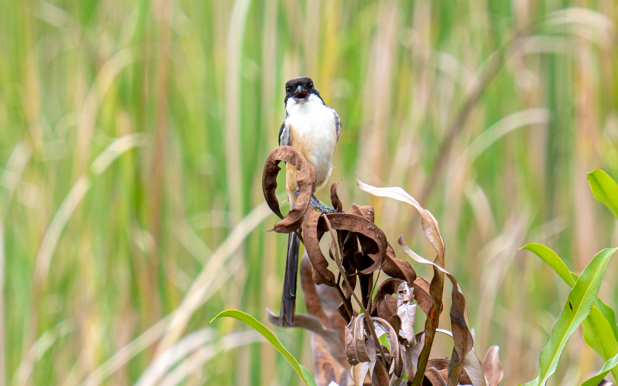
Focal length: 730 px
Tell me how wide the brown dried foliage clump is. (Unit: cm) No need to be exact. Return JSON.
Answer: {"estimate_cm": 16}
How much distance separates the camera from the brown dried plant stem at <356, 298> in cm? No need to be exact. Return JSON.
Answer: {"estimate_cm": 66}
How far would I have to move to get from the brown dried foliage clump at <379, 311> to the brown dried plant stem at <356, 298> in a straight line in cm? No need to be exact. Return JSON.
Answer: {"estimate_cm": 9}
